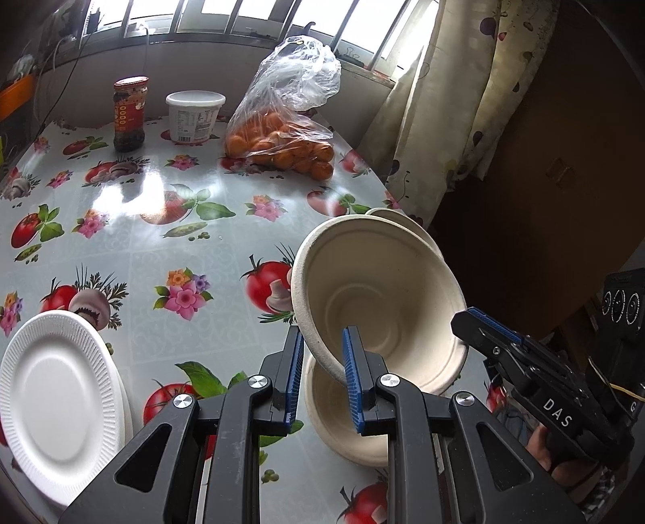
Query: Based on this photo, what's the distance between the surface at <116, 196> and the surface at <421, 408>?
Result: approx. 38.9 cm
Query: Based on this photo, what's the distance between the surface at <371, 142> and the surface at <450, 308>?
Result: approx. 67.1 cm
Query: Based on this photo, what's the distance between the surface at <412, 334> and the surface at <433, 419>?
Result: approx. 11.9 cm
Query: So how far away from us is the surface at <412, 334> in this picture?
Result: approx. 17.9 cm
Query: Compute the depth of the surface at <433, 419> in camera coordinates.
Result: approx. 6.4 cm
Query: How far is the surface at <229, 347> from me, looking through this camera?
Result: approx. 20.0 cm
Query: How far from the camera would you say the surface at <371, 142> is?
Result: approx. 68.3 cm
